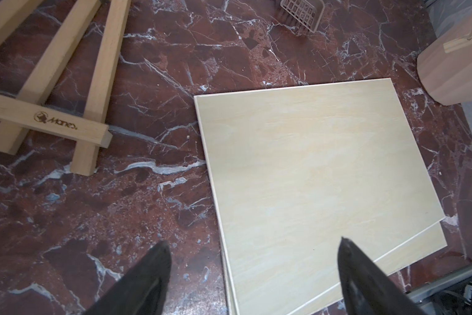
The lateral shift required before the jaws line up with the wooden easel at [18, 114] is 22.6cm left.
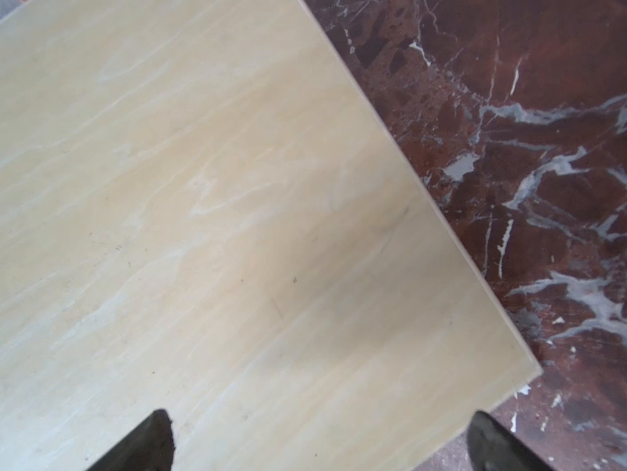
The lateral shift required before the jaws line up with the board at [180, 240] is 8.2cm left.
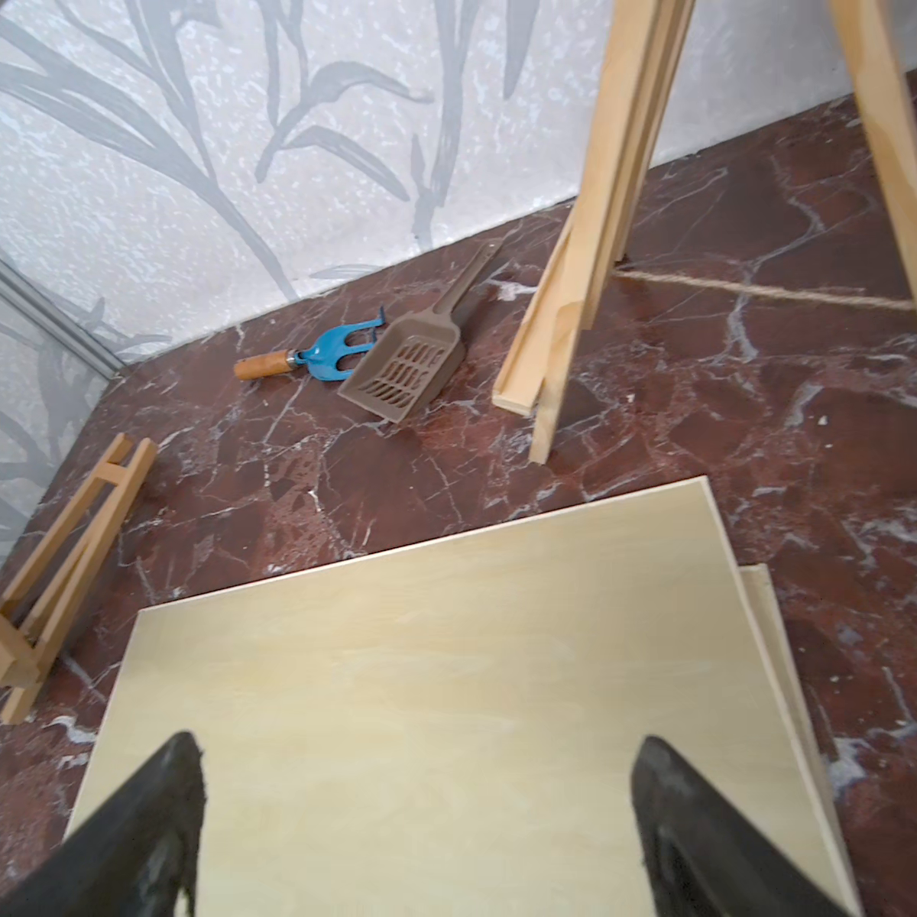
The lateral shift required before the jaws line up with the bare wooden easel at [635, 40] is 7.8cm right.
